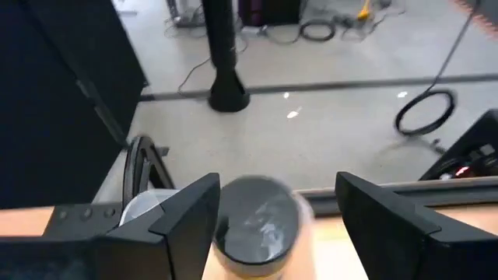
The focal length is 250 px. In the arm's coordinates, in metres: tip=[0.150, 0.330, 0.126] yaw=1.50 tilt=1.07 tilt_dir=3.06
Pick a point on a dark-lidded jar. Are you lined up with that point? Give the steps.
Dark-lidded jar: pixel (257, 226)
Going straight down, the gripper lands at: (267, 226)
Error right in the picture ≈ -0.006 m
Error up in the picture ≈ 0.001 m
Picture right, in the arm's axes = (cos(yaw), sin(yaw)) = (cos(1.50), sin(1.50)) = (0.071, 0.997)
Picture up, in the arm's axes = (-sin(yaw), cos(yaw)) = (-0.997, 0.071)
Move = error right · picture right + error up · picture up = -0.006 · (0.071, 0.997) + 0.001 · (-0.997, 0.071) = (-0.001, -0.006) m
New position = tip + move = (0.150, 0.330) + (-0.001, -0.006) = (0.149, 0.324) m
Distance to move = √((-0.001)² + (-0.006)²) = 0.006 m
Lined up (within 0.02 m)? 0.006 < 0.02, so yes
